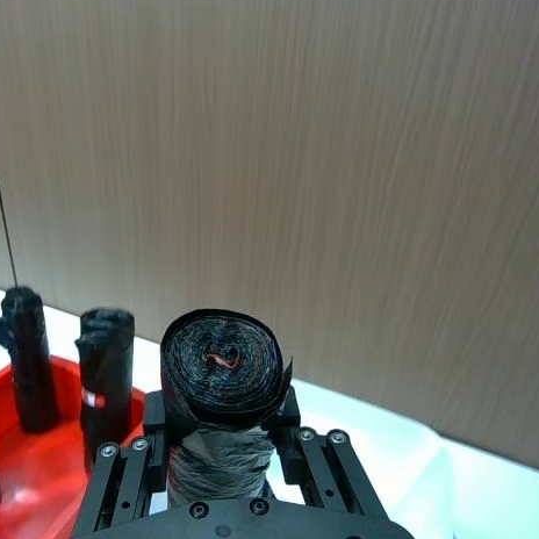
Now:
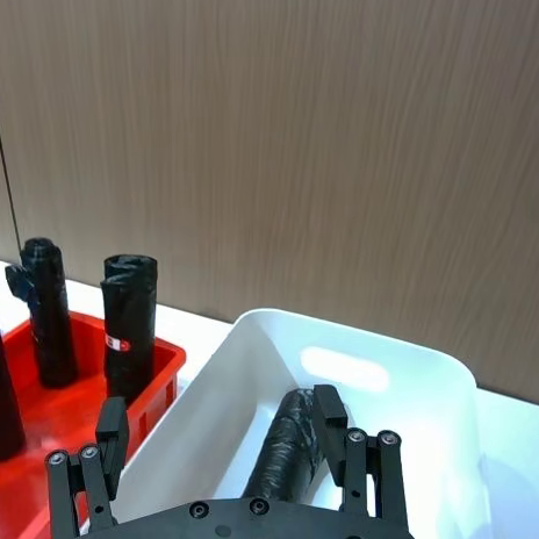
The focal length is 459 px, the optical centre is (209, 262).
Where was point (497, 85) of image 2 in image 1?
[487, 146]
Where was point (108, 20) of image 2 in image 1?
[98, 62]
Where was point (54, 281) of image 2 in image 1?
[34, 331]
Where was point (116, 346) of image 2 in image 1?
[91, 401]
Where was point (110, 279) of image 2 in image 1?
[85, 337]
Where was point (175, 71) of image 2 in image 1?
[164, 115]
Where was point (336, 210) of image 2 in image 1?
[324, 260]
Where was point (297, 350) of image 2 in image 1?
hidden
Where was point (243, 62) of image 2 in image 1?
[230, 109]
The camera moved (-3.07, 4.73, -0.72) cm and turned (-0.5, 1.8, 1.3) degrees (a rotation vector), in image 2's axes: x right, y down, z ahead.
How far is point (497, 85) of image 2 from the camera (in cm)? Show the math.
Same point in image 1: (487, 146)
Lens distortion: small
Without the rotation = (487, 146) rotated by (0.5, -1.8, -1.3) degrees = (466, 138)
Parallax in y = 138 - 85 = 53 px
Pixels from centre = 138 - 262 = -124 px
Depth = (focal length · move down - pixels from centre · move ahead) / parallax = (459 · 4.73 - (-124) · (-0.72)) / 53 = (2171.07 - 89.28) / 53 = 2081.79 / 53 = 39.3 cm
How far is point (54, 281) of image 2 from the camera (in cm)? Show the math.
Same point in image 1: (34, 331)
Lens distortion: small
Without the rotation = (34, 331) rotated by (0.5, -1.8, -1.3) degrees = (19, 332)
Parallax in y = 332 - 281 = 51 px
Pixels from centre = 332 - 262 = 70 px
Depth = (focal length · move down - pixels from centre · move ahead) / parallax = (459 · 4.73 - 70 · (-0.72)) / 51 = (2171.07 - (-50.4)) / 51 = 2221.47 / 51 = 43.6 cm
